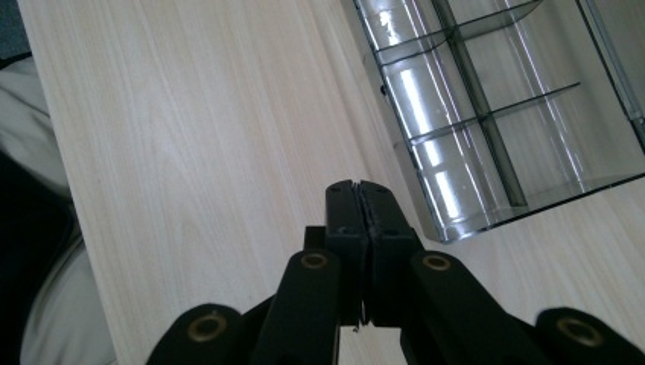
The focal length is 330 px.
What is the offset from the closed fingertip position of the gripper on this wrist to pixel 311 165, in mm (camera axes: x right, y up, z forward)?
(-16, 18, 112)

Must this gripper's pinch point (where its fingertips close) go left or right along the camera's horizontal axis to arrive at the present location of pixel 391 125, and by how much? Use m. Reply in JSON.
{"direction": "right", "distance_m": 0.039}

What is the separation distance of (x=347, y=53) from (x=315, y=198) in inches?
4.07

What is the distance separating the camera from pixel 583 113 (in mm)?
227

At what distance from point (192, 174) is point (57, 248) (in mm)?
199

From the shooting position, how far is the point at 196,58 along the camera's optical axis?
23.1 cm

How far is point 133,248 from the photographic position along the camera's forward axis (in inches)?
8.66

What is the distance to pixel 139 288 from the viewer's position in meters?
0.218

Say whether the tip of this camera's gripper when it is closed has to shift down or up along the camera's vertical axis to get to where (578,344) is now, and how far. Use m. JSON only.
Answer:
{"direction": "down", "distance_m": 0.018}

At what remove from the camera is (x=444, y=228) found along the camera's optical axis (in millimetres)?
219

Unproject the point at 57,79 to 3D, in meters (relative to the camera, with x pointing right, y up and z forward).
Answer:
(-0.185, 0.072, 0.229)

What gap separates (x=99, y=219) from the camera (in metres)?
0.221

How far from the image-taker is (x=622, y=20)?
0.232 meters

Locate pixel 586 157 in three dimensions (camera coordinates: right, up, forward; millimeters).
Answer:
(181, 17, 225)

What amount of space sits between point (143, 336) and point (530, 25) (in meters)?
0.340

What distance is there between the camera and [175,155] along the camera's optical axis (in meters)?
0.225

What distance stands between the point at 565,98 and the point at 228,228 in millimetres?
248

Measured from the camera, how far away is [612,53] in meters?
0.187

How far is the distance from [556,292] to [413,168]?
0.126 m

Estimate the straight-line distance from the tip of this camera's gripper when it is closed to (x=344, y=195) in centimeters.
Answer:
0.7

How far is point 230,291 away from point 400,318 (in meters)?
0.167

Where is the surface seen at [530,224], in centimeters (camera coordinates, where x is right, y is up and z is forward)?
(14.0, -2.8, 22.0)
